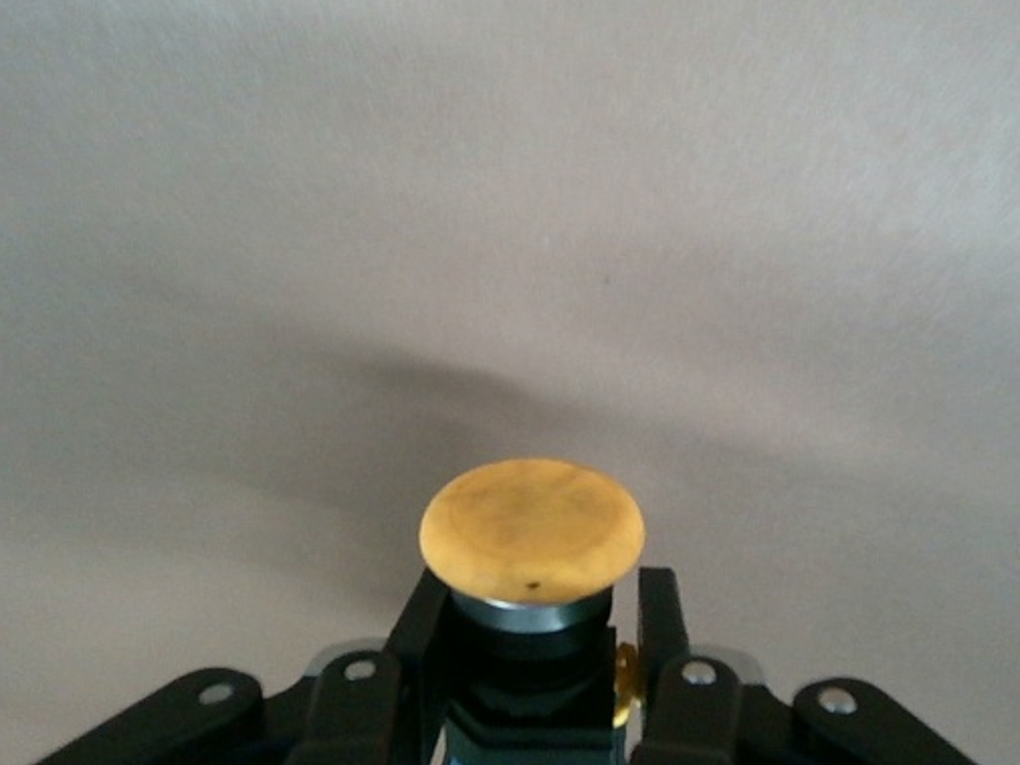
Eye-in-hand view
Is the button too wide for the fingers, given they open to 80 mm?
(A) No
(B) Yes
A
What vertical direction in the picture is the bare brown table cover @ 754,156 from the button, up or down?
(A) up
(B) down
A
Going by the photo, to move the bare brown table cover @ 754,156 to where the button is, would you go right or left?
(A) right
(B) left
B
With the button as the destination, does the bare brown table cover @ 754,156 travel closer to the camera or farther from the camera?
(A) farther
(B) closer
B
